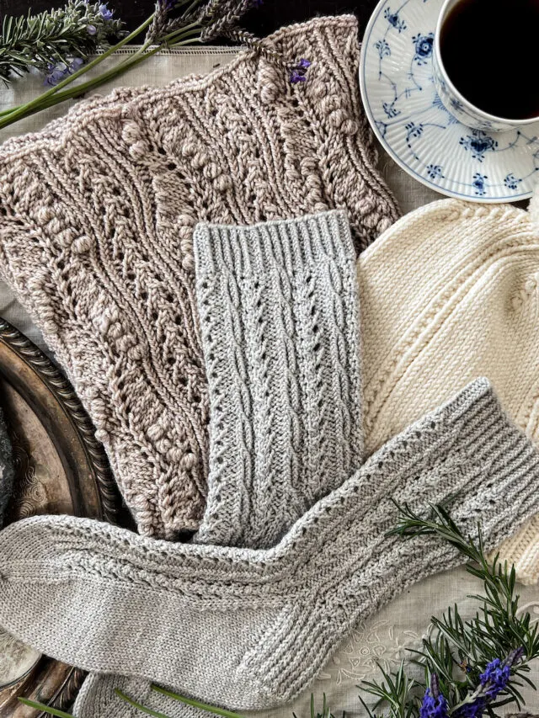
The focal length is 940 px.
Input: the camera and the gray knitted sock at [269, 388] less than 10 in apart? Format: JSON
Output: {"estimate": false}
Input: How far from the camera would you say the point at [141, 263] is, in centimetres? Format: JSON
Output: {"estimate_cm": 54.9}
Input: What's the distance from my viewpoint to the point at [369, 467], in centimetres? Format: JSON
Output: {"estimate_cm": 54.4}
